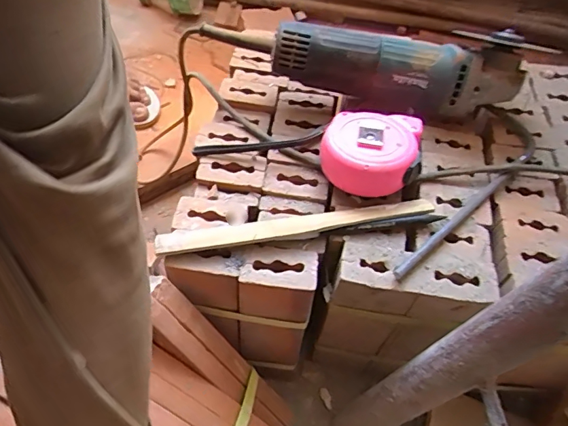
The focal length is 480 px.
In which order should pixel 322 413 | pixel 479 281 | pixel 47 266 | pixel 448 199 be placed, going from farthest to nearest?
pixel 322 413
pixel 448 199
pixel 479 281
pixel 47 266

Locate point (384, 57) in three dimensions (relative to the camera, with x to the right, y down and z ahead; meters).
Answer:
(0.095, -0.148, 0.451)

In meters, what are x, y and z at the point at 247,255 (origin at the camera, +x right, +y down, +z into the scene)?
(-0.030, 0.035, 0.398)

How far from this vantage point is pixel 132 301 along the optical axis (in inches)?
9.47

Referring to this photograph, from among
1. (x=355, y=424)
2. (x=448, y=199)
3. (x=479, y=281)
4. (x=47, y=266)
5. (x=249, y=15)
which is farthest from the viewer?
(x=249, y=15)

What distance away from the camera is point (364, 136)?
418 millimetres

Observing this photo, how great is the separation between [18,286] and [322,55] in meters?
0.332

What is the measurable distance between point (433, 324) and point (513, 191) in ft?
0.486

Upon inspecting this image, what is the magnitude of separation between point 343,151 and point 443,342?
0.171 meters

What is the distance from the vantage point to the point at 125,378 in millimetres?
249

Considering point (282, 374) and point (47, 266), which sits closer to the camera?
point (47, 266)

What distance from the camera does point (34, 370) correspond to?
0.234 meters

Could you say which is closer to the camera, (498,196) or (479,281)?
(479,281)

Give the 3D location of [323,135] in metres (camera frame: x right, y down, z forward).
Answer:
(0.037, -0.072, 0.440)

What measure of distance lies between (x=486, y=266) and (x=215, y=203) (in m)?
0.240

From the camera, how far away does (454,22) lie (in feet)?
3.051

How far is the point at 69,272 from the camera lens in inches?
8.61

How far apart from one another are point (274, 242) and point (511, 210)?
22.0 cm

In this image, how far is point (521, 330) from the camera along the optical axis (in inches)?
11.46

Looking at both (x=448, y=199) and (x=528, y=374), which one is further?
(x=528, y=374)

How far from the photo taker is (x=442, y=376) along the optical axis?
362 millimetres

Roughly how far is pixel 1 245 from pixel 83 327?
0.054 metres

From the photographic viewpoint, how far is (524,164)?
0.458 meters
